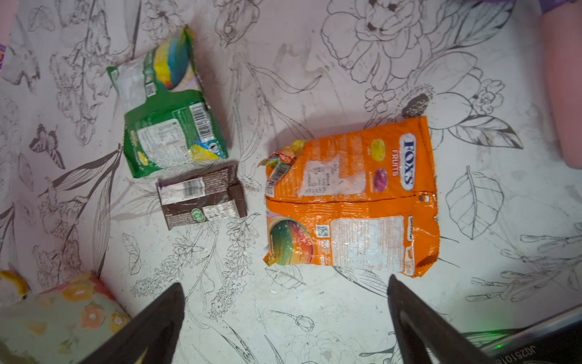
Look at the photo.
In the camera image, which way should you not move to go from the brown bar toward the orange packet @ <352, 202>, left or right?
left
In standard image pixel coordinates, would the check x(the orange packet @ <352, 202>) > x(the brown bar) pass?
yes
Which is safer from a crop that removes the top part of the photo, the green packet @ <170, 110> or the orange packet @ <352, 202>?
the orange packet
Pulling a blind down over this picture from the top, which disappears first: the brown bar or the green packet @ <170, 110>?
the green packet
